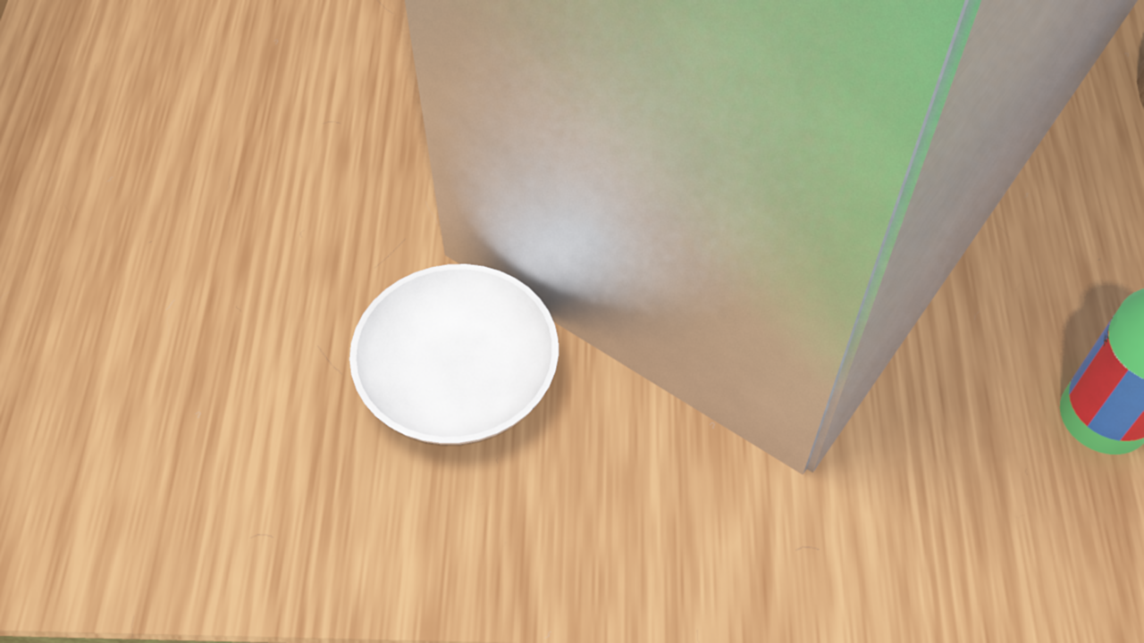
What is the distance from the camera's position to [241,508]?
0.617m

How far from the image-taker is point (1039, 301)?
26.70 inches

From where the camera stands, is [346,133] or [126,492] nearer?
[126,492]

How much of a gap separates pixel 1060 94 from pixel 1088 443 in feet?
0.641

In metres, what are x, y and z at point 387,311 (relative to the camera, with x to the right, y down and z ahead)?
(-0.095, -0.005, 0.655)

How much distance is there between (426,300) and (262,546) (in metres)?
0.151

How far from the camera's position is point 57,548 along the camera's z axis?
23.87 inches

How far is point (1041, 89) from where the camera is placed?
0.605 meters

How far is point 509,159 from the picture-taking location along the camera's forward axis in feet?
1.902

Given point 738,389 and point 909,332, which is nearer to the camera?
point 738,389

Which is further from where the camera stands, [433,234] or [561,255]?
[433,234]

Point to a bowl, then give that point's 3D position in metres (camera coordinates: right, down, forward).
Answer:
(454, 354), at (-0.061, 0.017, 0.658)

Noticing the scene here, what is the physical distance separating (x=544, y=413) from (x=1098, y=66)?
0.409m

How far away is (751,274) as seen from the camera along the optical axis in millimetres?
526

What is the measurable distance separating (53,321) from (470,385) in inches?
9.00

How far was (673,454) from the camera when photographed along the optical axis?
0.631 meters

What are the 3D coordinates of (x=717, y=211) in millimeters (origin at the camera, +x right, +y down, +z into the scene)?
(58, -44, 509)

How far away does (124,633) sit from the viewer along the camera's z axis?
1.916 ft
